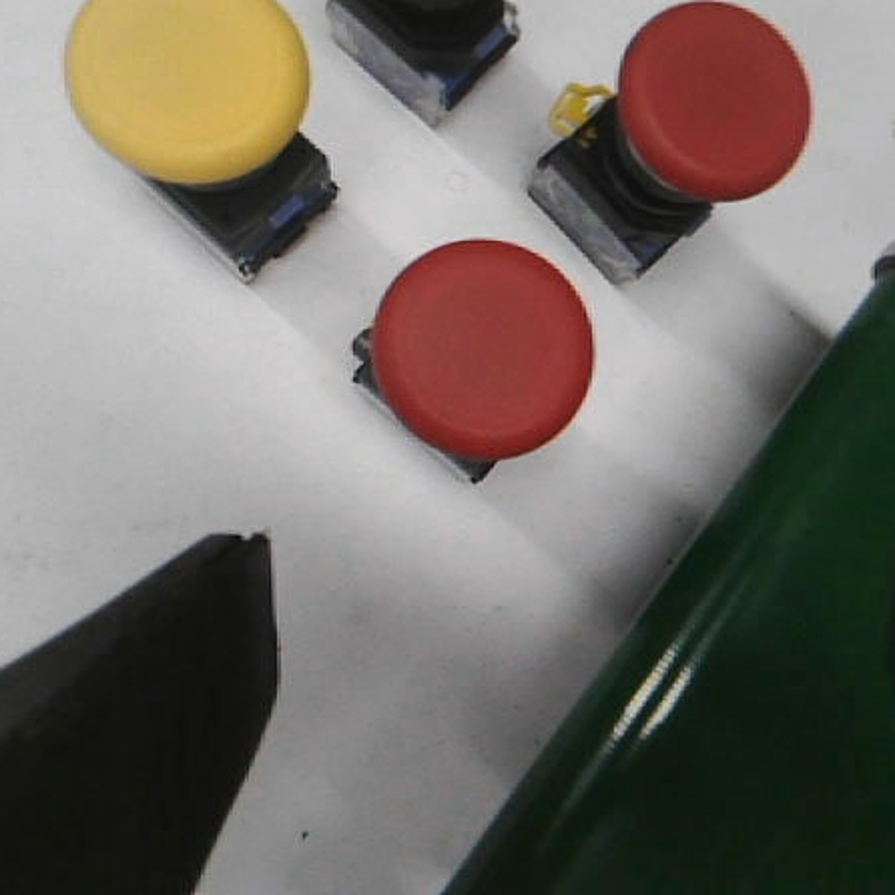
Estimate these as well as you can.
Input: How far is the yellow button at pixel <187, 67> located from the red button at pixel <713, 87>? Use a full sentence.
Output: The actual distance between the yellow button at pixel <187, 67> and the red button at pixel <713, 87> is close to 9.1 centimetres.
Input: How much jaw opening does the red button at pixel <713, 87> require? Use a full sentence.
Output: Measured across, the red button at pixel <713, 87> comes to 3.7 centimetres.
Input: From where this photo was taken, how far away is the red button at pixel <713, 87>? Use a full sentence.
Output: The depth of the red button at pixel <713, 87> is 18.4 centimetres.
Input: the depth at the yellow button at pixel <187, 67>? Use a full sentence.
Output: The depth of the yellow button at pixel <187, 67> is 16.3 centimetres.
